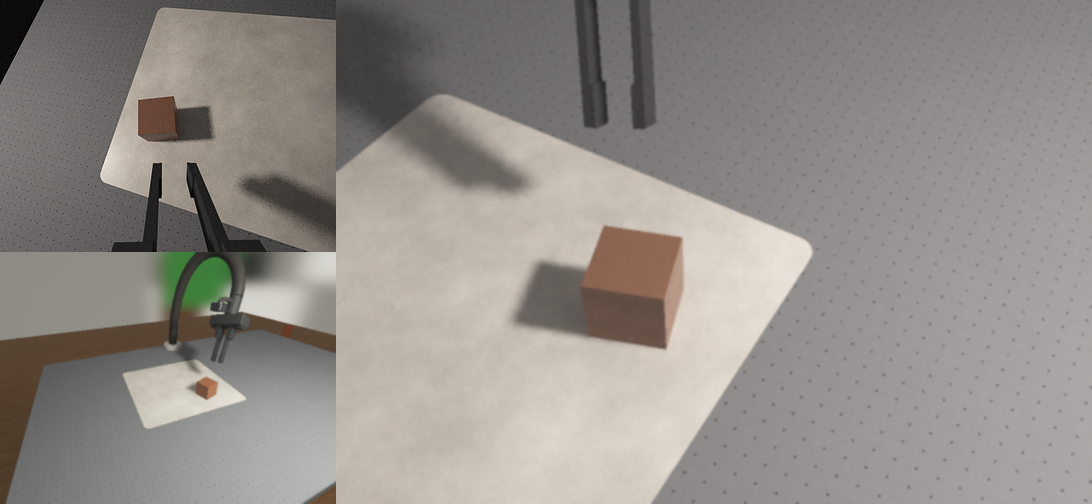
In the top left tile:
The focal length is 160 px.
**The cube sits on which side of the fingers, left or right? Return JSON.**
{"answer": "left"}

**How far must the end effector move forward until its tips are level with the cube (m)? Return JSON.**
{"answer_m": 0.065}

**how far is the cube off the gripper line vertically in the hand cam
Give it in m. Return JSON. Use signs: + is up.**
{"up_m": 0.035}

